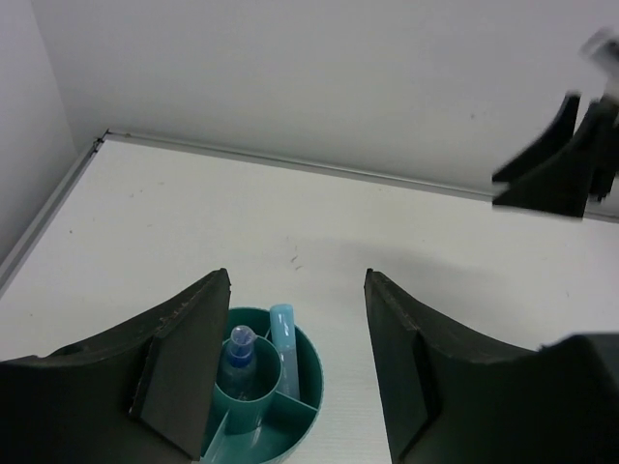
Prompt: Are the gripper fingertips closer than 12 cm to the cup at pixel x=290, y=420?
Response: no

Prompt: Are the gripper fingertips closer than 20 cm to the light-blue stick at pixel x=283, y=349?
Response: no

